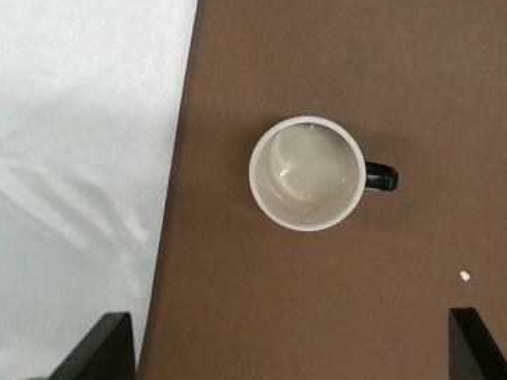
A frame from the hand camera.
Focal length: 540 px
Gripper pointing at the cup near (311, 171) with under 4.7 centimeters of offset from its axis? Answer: Yes
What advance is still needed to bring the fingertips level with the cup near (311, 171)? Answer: 35.4 centimeters
